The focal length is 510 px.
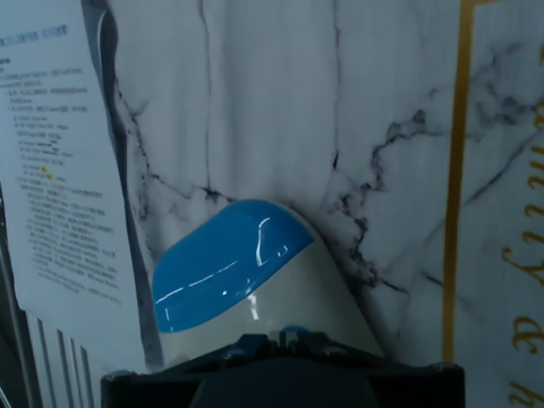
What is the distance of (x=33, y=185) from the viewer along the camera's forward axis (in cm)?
46.9

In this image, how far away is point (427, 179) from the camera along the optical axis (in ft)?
0.738

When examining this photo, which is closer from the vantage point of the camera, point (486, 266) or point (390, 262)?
point (486, 266)

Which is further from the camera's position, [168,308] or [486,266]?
[168,308]

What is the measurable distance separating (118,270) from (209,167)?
0.144m

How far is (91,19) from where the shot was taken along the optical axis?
0.343m

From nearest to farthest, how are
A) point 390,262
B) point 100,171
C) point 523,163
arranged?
point 523,163, point 390,262, point 100,171

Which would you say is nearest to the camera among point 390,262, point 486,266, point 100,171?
point 486,266

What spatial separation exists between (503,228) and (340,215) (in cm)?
8.0

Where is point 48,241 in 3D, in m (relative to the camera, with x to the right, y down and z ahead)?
(-0.204, 0.035, 0.479)

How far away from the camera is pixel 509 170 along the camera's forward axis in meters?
0.202

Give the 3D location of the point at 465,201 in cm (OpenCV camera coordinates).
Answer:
(8.3, -0.1, 21.7)

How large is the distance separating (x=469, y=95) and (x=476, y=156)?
0.025m

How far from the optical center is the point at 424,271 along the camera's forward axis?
9.37 inches

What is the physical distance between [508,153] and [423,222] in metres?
0.049

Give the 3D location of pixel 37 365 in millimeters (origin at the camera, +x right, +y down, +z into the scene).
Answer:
(-260, 180, 587)

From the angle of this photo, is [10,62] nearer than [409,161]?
No

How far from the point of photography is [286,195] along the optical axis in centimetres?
28.1

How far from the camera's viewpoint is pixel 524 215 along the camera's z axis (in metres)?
0.202

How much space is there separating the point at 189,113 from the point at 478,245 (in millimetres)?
184

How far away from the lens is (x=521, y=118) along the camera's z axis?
0.194 meters

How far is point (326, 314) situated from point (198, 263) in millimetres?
87

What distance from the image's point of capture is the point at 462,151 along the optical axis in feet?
0.695
